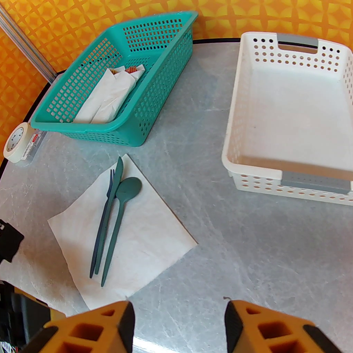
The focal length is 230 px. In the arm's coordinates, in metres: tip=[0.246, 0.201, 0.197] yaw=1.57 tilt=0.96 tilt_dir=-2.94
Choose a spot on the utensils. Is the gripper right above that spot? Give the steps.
Utensils: pixel (104, 221)
Going straight down, the gripper lands at: (222, 296)
Error right in the picture ≈ -0.170 m
Error up in the picture ≈ 0.113 m
Picture right, in the arm's axes = (cos(yaw), sin(yaw)) = (cos(1.57), sin(1.57)) = (0.001, 1.000)
Picture up, in the arm's axes = (-sin(yaw), cos(yaw)) = (-1.000, 0.001)
Move = error right · picture right + error up · picture up = -0.170 · (0.001, 1.000) + 0.113 · (-1.000, 0.001) = (-0.113, -0.170) m
Target = tip + move = (0.246, 0.201) + (-0.113, -0.170) = (0.133, 0.031) m
Length of the move = √((-0.113)² + (-0.170)²) = 0.204 m
Lined up (within 0.02 m)? 0.204 ≥ 0.02, so no
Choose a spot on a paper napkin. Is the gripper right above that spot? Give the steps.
Paper napkin: pixel (154, 234)
Going straight down, the gripper lands at: (222, 296)
Error right in the picture ≈ -0.089 m
Error up in the picture ≈ 0.088 m
Picture right, in the arm's axes = (cos(yaw), sin(yaw)) = (cos(1.57), sin(1.57)) = (0.001, 1.000)
Picture up, in the arm's axes = (-sin(yaw), cos(yaw)) = (-1.000, 0.001)
Move = error right · picture right + error up · picture up = -0.089 · (0.001, 1.000) + 0.088 · (-1.000, 0.001) = (-0.088, -0.089) m
Target = tip + move = (0.246, 0.201) + (-0.088, -0.089) = (0.158, 0.112) m
Length of the move = √((-0.088)² + (-0.089)²) = 0.125 m
Lined up (within 0.02 m)? 0.125 ≥ 0.02, so no
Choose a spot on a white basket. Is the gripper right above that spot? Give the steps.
White basket: pixel (234, 104)
Going straight down, the gripper lands at: (222, 296)
Error right in the picture ≈ 0.044 m
Error up in the picture ≈ 0.212 m
Picture right, in the arm's axes = (cos(yaw), sin(yaw)) = (cos(1.57), sin(1.57)) = (0.001, 1.000)
Picture up, in the arm's axes = (-sin(yaw), cos(yaw)) = (-1.000, 0.001)
Move = error right · picture right + error up · picture up = 0.044 · (0.001, 1.000) + 0.212 · (-1.000, 0.001) = (-0.212, 0.044) m
Target = tip + move = (0.246, 0.201) + (-0.212, 0.044) = (0.034, 0.245) m
Length of the move = √((-0.212)² + 0.044²) = 0.217 m
Lined up (within 0.02 m)? 0.217 ≥ 0.02, so no
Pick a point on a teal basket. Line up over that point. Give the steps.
Teal basket: pixel (72, 125)
Going straight down, the gripper lands at: (222, 296)
Error right in the picture ≈ -0.190 m
Error up in the picture ≈ 0.231 m
Picture right, in the arm's axes = (cos(yaw), sin(yaw)) = (cos(1.57), sin(1.57)) = (0.001, 1.000)
Picture up, in the arm's axes = (-sin(yaw), cos(yaw)) = (-1.000, 0.001)
Move = error right · picture right + error up · picture up = -0.190 · (0.001, 1.000) + 0.231 · (-1.000, 0.001) = (-0.231, -0.190) m
Target = tip + move = (0.246, 0.201) + (-0.231, -0.190) = (0.015, 0.011) m
Length of the move = √((-0.231)² + (-0.190)²) = 0.299 m
Already lined up (within 0.02 m)? 0.299 ≥ 0.02, so no
